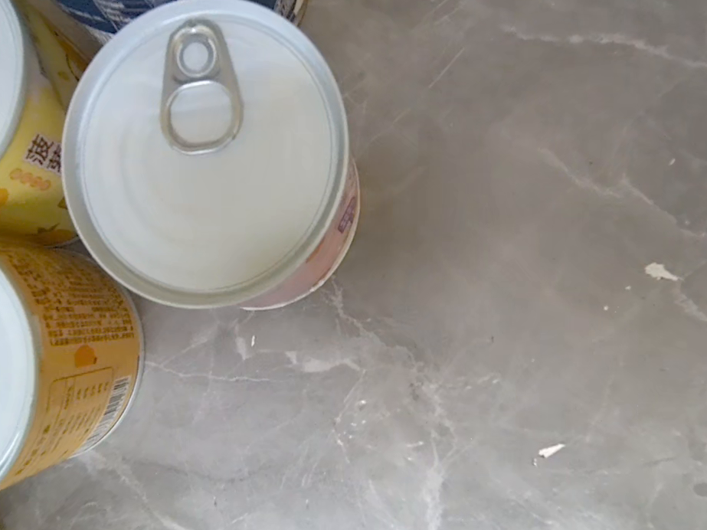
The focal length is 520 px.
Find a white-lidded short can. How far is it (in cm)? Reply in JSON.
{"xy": [211, 171], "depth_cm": 13.5}
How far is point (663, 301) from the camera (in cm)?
17.7
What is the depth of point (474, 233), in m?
0.185
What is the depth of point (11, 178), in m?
0.150
